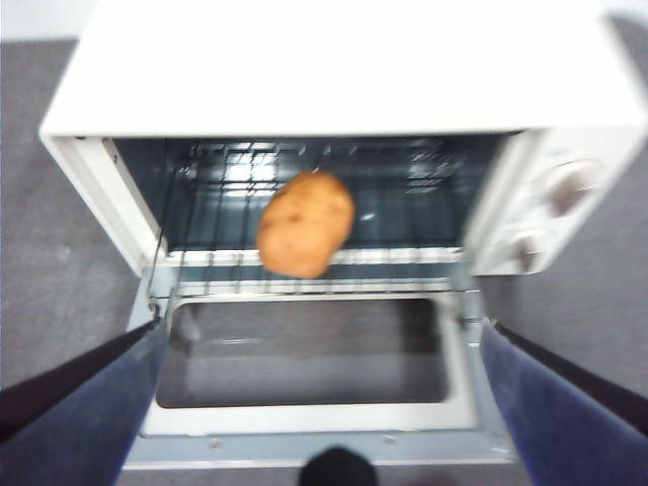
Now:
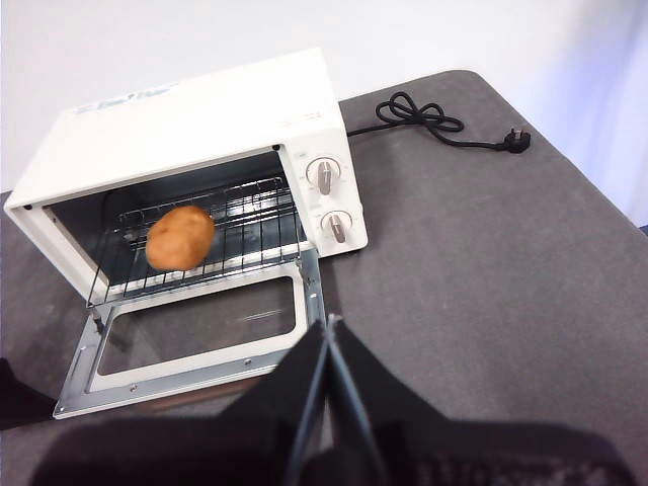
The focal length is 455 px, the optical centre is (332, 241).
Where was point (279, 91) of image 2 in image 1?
[512, 20]
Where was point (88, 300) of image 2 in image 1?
[137, 270]
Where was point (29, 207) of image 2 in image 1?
[83, 138]
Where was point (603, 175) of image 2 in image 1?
out of view
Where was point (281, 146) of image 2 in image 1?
[534, 131]
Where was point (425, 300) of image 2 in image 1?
[613, 370]
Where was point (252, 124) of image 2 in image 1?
[482, 74]
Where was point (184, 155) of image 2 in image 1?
[371, 110]
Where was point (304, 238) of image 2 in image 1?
[453, 240]
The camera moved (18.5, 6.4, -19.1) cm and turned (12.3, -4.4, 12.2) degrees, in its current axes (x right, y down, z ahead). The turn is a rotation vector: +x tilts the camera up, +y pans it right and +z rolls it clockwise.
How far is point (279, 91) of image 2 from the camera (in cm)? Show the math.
Match in image 1: (512, 20)
Lens distortion: small
Without the rotation = (512, 20) rotated by (-12.3, 4.4, -12.2) degrees = (498, 92)
Parallax in x = 498 − 279 = 219 px
Pixels from centre = 498 − 332 = 166 px
Depth = (focal length × move right − pixels from centre × move ahead) ÷ parallax = (455 × 18.5 − 166 × (-19.1)) ÷ 219 = (8417.5 − (-3170.6)) ÷ 219 = 11588.1 ÷ 219 = 52.9 cm
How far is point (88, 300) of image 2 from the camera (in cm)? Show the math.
Match in image 1: (137, 270)
Lens distortion: small
Without the rotation = (137, 270) rotated by (-12.3, 4.4, -12.2) degrees = (190, 406)
Parallax in y = 406 − 300 = 106 px
Pixels from centre = 406 − 241 = 165 px
Depth = (focal length × move down − pixels from centre × move ahead) ÷ parallax = (455 × 6.4 − 165 × (-19.1)) ÷ 106 = (2912 − (-3151.5)) ÷ 106 = 6063.5 ÷ 106 = 57.2 cm
